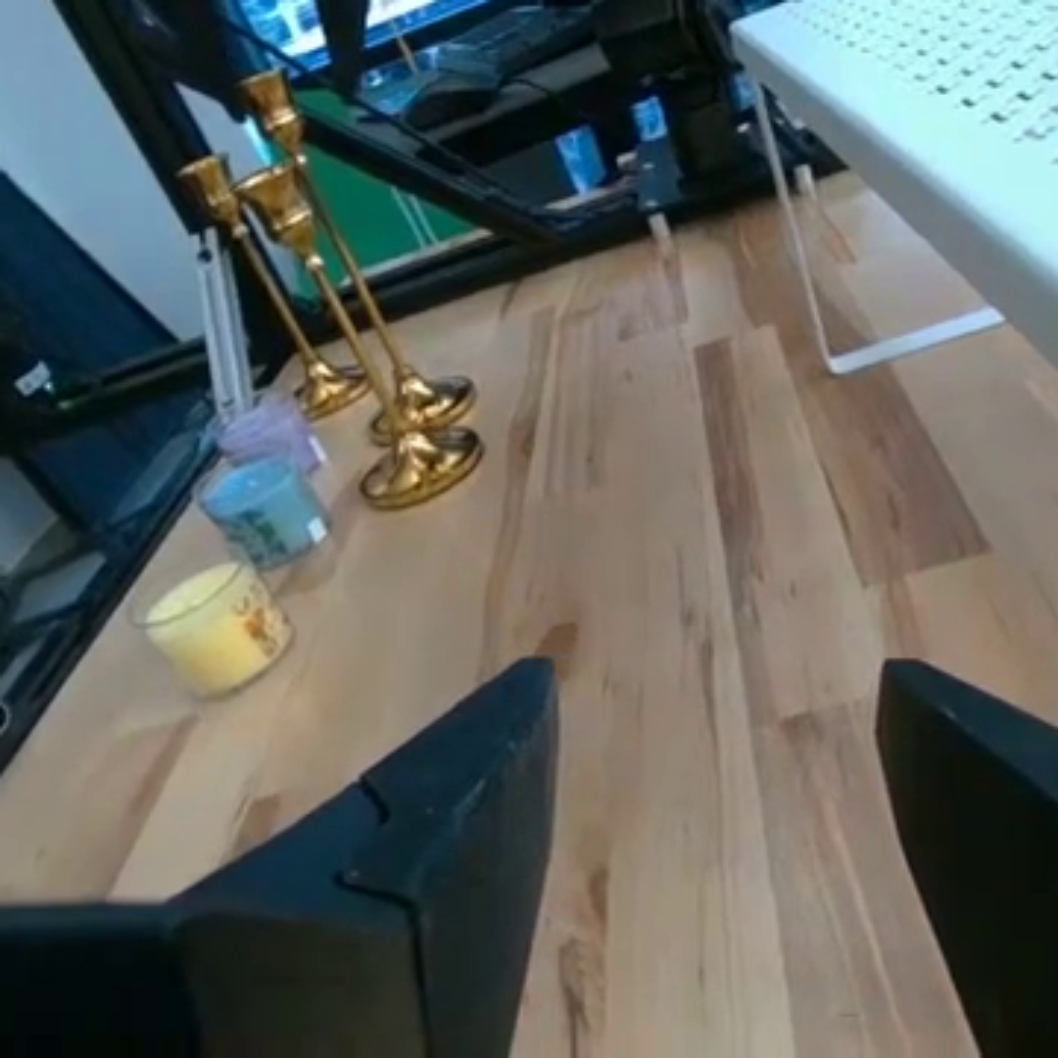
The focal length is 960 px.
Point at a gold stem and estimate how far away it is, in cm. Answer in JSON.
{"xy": [315, 265], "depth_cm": 43.3}
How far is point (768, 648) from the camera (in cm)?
31.0
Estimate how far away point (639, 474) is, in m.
0.43
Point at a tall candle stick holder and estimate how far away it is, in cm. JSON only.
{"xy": [433, 456], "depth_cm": 48.4}
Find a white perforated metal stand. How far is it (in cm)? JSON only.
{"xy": [909, 342], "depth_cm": 44.2}
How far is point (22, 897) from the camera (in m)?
0.33
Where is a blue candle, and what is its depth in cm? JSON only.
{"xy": [263, 504], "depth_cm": 45.6}
